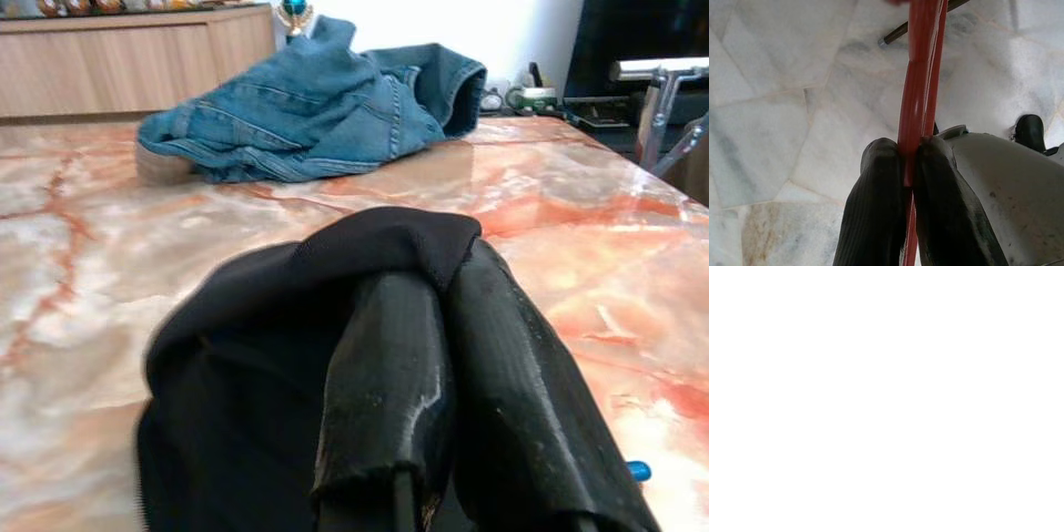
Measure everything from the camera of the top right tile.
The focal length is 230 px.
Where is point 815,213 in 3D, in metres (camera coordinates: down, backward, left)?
(0.248, -0.682, 0.224)

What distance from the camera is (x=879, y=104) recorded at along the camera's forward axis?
0.634 metres

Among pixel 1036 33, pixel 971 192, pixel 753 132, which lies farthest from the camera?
pixel 753 132

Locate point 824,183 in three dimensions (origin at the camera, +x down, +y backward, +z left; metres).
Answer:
(0.153, -0.670, 0.195)

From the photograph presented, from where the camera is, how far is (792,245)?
69.9 centimetres

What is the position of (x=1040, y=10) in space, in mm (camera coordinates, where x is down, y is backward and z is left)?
(-317, -584, -391)

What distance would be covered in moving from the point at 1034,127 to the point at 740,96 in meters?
0.835

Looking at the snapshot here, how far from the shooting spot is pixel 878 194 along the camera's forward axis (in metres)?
0.062

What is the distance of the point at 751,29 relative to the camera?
642 millimetres

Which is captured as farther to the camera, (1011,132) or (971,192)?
(1011,132)

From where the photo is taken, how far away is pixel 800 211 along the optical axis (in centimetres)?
68.4

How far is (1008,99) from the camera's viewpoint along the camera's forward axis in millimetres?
609

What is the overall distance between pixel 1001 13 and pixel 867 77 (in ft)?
1.281

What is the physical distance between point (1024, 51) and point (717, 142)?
3.021 feet

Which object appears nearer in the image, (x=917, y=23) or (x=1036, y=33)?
(x=917, y=23)

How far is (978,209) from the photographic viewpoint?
62mm

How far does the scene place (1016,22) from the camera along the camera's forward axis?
0.589m

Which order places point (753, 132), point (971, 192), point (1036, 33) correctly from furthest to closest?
point (753, 132)
point (1036, 33)
point (971, 192)

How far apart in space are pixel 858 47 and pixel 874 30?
0.063 m

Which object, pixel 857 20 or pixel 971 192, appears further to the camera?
pixel 857 20

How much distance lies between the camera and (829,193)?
672mm

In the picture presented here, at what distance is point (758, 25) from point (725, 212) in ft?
1.895

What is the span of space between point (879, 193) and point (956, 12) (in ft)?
2.139
